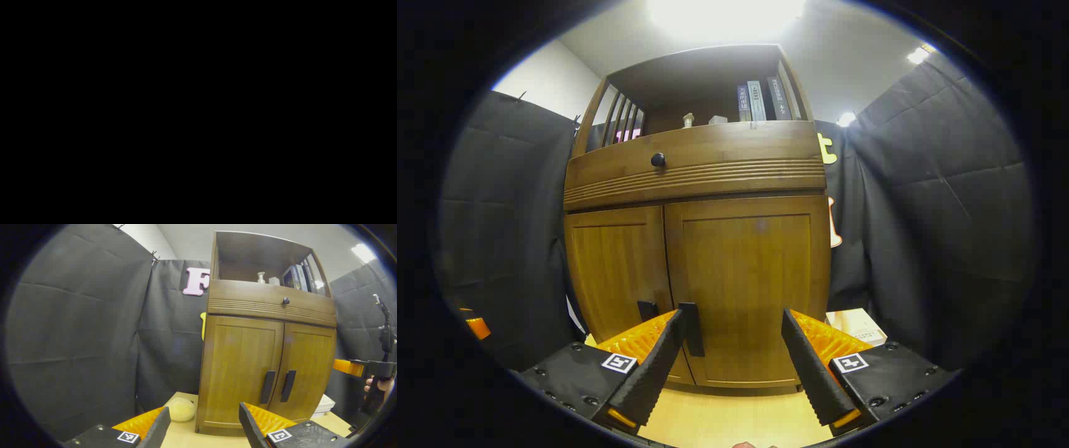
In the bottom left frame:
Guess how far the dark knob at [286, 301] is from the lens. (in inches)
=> approximately 12.6 inches
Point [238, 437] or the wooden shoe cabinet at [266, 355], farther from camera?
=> point [238, 437]
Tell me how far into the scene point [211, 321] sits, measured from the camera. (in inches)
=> approximately 15.6 inches
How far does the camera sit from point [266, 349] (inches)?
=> approximately 13.9 inches
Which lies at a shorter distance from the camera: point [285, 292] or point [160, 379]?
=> point [285, 292]
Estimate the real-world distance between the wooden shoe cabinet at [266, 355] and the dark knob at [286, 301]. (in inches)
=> approximately 7.6 inches
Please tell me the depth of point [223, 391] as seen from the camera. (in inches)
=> approximately 15.1 inches
